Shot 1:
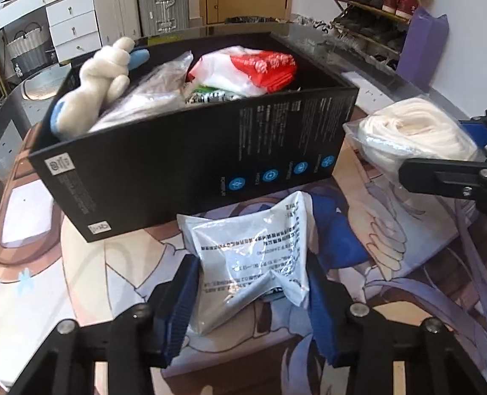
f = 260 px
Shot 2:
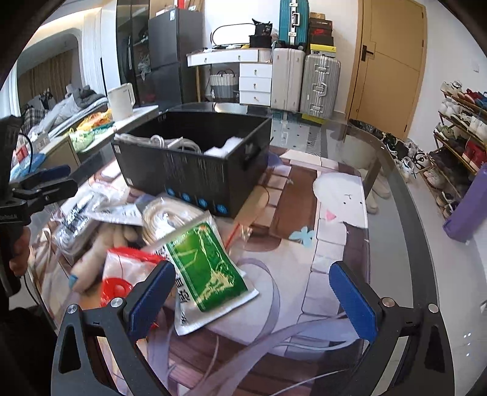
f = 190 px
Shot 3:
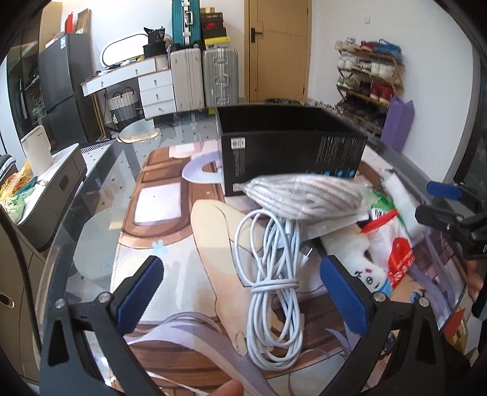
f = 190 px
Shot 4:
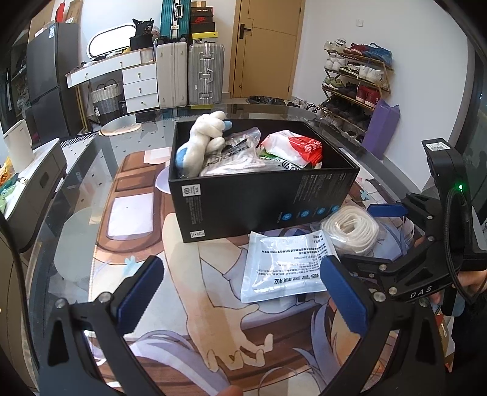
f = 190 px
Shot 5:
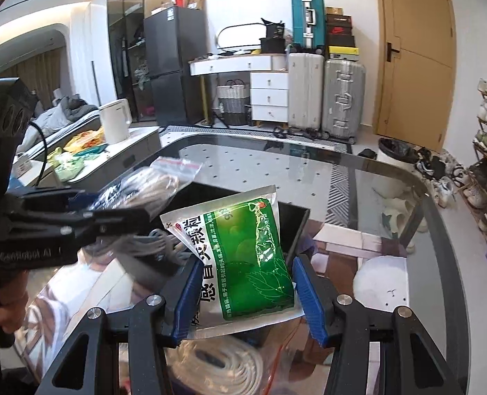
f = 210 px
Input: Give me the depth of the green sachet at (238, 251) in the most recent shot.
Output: 10.6cm.
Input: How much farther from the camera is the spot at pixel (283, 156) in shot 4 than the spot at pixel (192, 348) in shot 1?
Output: 8.2cm.
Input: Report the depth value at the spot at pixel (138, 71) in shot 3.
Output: 125.3cm.
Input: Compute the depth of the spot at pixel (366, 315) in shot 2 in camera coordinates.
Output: 6.1cm.
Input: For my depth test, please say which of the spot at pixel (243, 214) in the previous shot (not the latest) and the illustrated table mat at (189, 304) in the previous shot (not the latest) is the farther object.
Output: The spot at pixel (243, 214) in the previous shot (not the latest).
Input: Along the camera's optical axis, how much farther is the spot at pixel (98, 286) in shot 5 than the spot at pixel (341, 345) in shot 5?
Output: 15.6cm.
